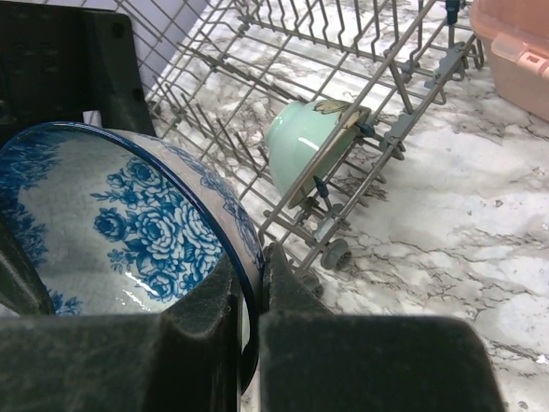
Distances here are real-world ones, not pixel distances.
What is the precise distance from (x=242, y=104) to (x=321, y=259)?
30.6 centimetres

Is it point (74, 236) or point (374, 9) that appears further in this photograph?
point (374, 9)

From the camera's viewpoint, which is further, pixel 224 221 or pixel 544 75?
pixel 544 75

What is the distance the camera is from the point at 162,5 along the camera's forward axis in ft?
2.32

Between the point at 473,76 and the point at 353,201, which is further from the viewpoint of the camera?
the point at 473,76

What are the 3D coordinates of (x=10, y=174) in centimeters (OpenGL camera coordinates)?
(-11.4, 1.4, -15.6)

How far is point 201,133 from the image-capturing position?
596mm

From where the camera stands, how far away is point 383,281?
0.36 m

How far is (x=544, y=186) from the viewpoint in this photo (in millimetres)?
323

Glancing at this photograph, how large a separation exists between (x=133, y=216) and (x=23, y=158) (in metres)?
0.05

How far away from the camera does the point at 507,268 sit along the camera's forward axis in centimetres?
31.5

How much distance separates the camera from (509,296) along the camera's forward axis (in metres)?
0.31

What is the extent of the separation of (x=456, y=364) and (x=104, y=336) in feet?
0.10

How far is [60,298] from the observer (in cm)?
16.6

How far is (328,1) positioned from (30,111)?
0.51m

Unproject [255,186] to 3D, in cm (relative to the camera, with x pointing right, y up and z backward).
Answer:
(-2.5, 2.6, -49.5)

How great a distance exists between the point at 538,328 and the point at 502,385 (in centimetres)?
33.5

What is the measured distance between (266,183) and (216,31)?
1.223 ft

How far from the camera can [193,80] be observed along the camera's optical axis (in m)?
0.67

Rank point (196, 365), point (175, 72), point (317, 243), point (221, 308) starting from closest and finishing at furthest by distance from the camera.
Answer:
1. point (196, 365)
2. point (221, 308)
3. point (317, 243)
4. point (175, 72)

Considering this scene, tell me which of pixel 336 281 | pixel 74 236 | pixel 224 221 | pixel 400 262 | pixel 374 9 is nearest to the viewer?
pixel 224 221

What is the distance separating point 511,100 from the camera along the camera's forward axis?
0.35 metres

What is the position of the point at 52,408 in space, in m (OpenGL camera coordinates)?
(-0.018, -0.016, -0.029)
